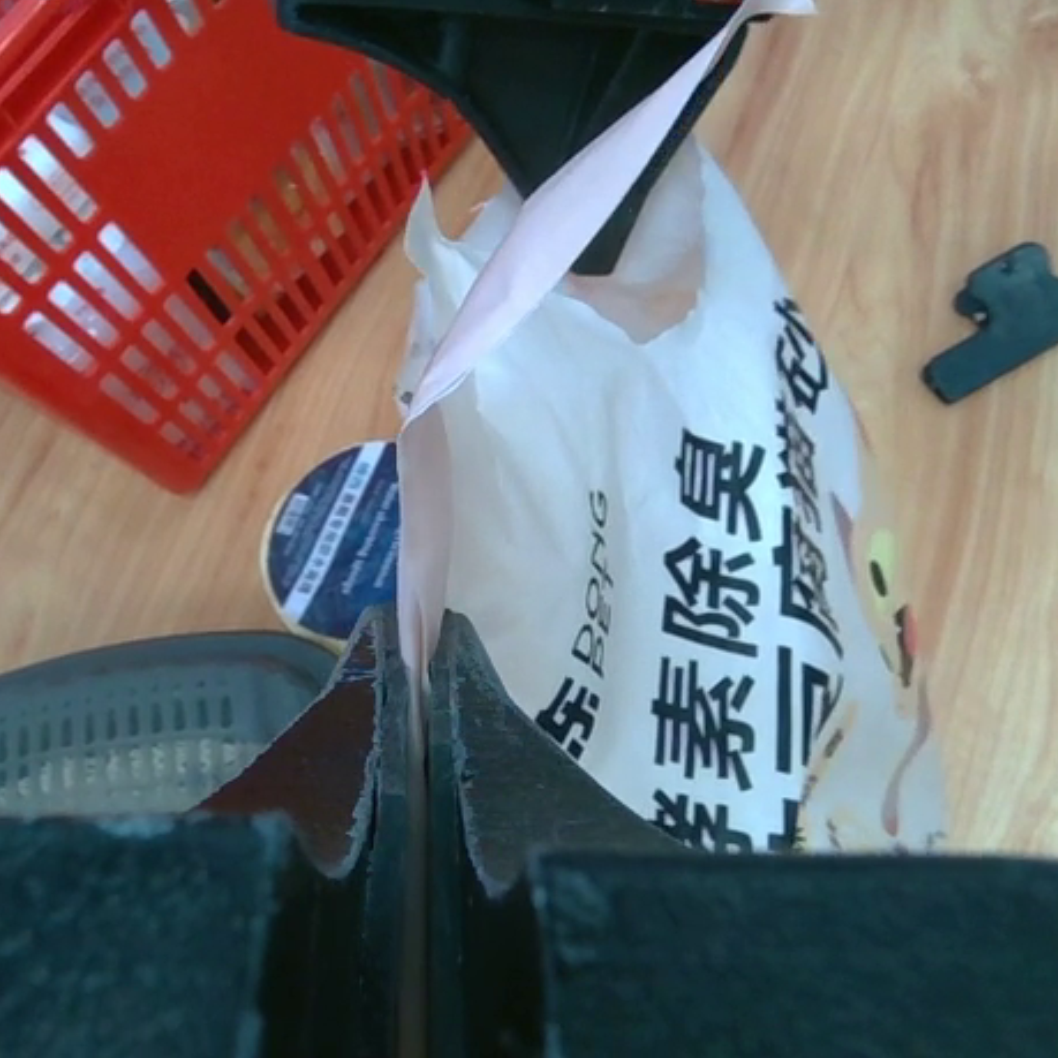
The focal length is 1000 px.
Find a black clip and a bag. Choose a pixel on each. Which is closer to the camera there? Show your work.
Black clip: pixel (1031, 310), depth ≈ 41.4 cm
Bag: pixel (644, 524), depth ≈ 20.0 cm
Comparison: 20.0 < 41.4
Closer: bag
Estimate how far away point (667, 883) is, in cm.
3.3
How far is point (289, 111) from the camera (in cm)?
43.6
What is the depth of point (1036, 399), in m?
0.408
